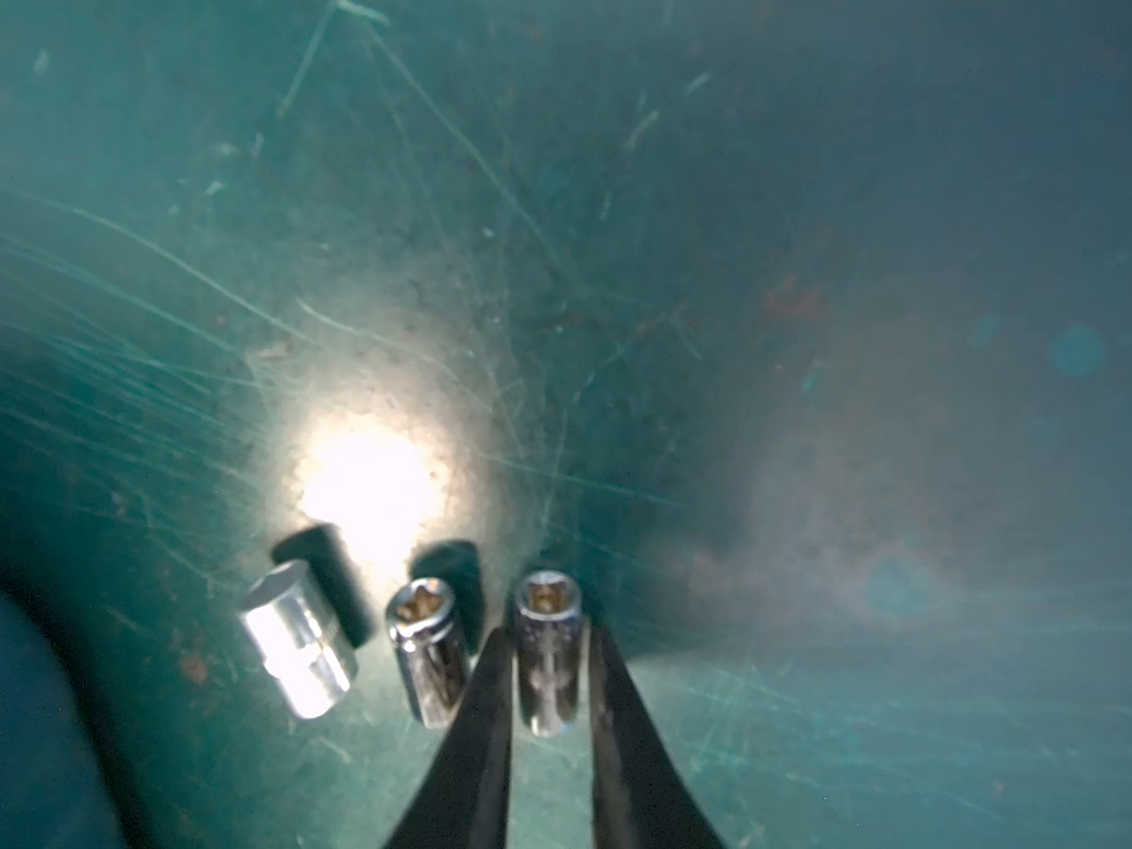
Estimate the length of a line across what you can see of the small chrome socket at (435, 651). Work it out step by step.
Actual size ≈ 1.1 cm
Endpoints: (397, 660), (465, 645)
Size in pixels = √((465 − 397)² + (660 − 645)²) = 70 px
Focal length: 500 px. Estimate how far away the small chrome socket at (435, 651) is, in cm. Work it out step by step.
Depth = focal length × actual size ÷ size in pixels = 500 × 1.1 ÷ 70 = 7.9 cm
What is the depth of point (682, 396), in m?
0.080
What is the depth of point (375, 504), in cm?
8.8
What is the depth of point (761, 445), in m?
0.082
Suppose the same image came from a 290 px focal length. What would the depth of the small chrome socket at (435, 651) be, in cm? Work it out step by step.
Depth = focal length × actual size ÷ size in pixels = 290 × 1.1 ÷ 70 = 4.6 cm
